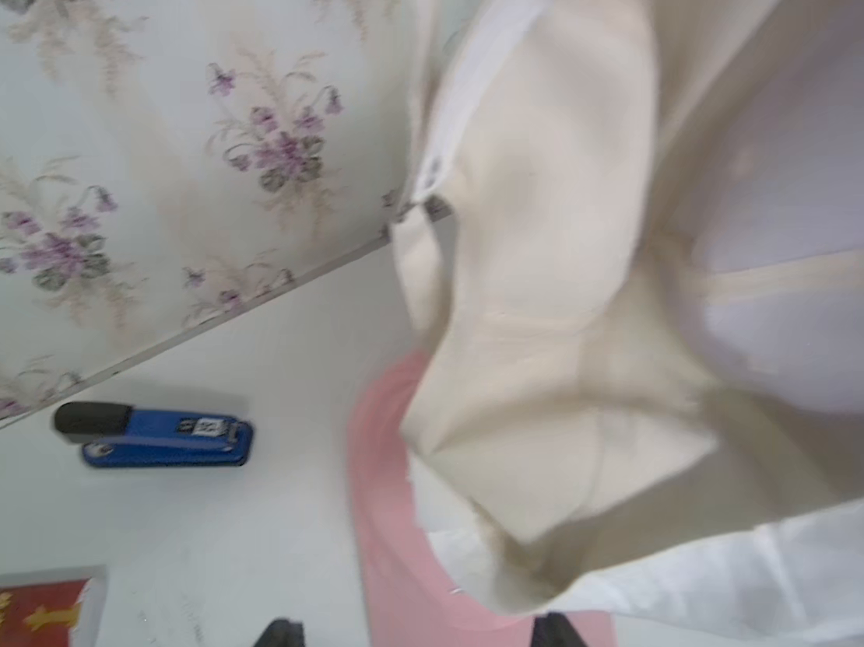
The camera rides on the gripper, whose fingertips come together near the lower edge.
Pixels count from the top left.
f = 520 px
> Gripper needs to go left or right to reach the blue stapler?
Left.
> If the hand keeps moving straight where it points, how far until the fingertips are level with the blue stapler? No need to be exact.
28 cm.
